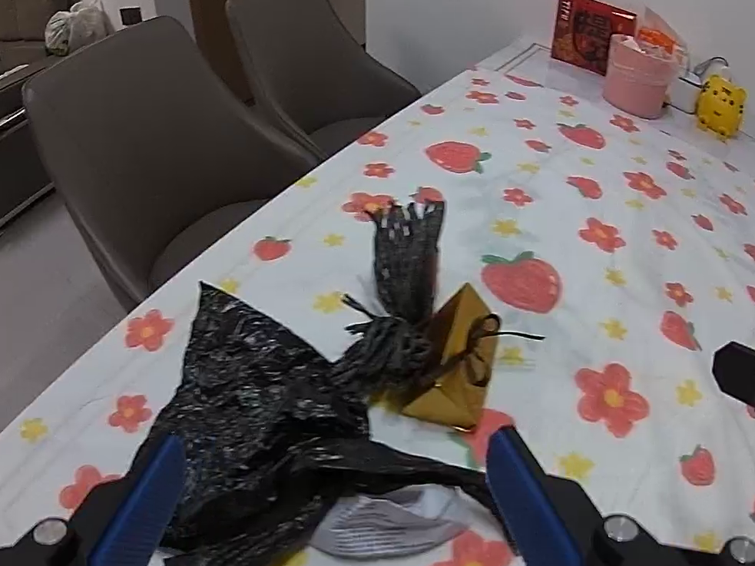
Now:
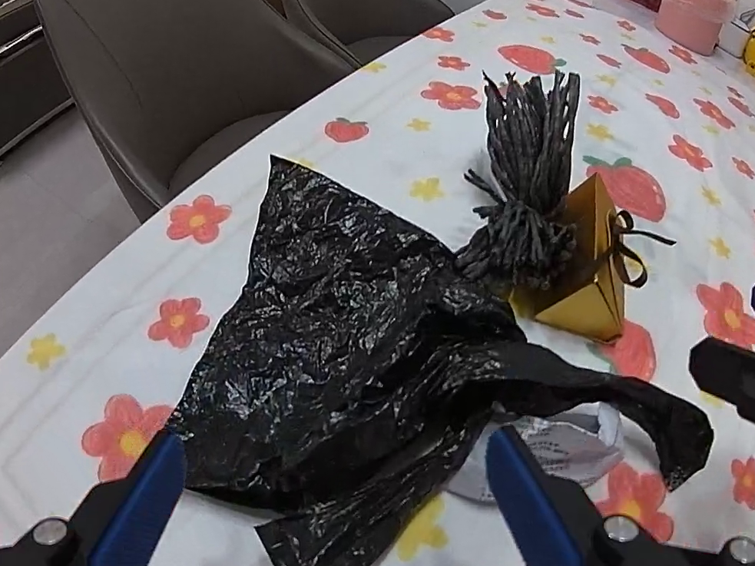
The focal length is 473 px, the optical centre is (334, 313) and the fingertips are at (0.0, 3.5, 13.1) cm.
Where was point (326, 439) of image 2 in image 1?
[204, 503]
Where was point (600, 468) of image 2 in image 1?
[438, 535]
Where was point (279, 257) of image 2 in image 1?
[203, 365]
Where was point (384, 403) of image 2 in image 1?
[247, 481]
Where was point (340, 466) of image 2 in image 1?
[217, 523]
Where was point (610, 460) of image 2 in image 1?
[446, 529]
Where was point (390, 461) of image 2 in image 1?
[258, 520]
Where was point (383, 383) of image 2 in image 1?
[248, 466]
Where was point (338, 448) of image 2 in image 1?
[217, 510]
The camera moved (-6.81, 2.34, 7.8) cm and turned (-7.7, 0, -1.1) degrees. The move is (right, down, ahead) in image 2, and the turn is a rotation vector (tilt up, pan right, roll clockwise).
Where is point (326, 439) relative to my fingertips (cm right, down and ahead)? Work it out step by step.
Match in image 1: (204, 503)
Lens distortion: too large to triangulate
Depth by eye ≈ 16.7 cm
Right of the camera ≈ -0.3 cm
Down from the camera ≈ 4.6 cm
Offset = (right, down, depth) - fingertips = (-0.3, 4.6, 16.7) - (0.0, 3.5, 13.1) = (-0.3, 1.1, 3.6) cm
Would closing now pinch that exact spot? no
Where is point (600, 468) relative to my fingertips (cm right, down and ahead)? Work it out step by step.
Match in image 1: (438, 535)
Lens distortion: too large to triangulate
Depth by eye ≈ 19.1 cm
Right of the camera ≈ 12.7 cm
Down from the camera ≈ 7.4 cm
Offset = (right, down, depth) - fingertips = (12.7, 7.4, 19.1) - (0.0, 3.5, 13.1) = (12.7, 3.9, 6.0) cm
Would closing now pinch that exact spot? no
